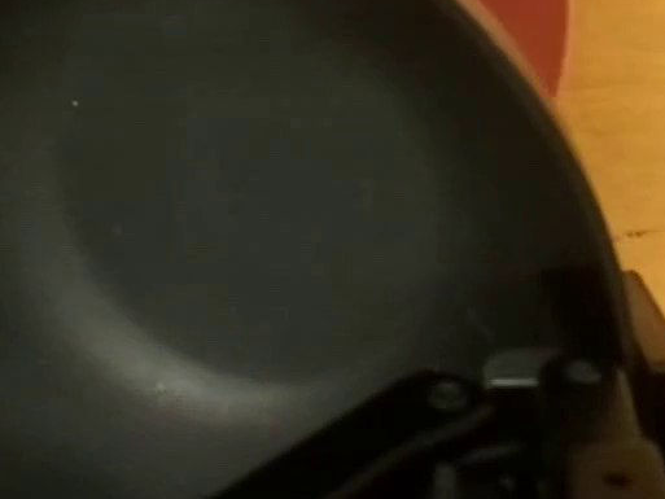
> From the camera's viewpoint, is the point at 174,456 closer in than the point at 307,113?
no
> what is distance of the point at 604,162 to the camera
About 29.9 cm from the camera.
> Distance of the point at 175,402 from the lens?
Close to 23.0 cm.
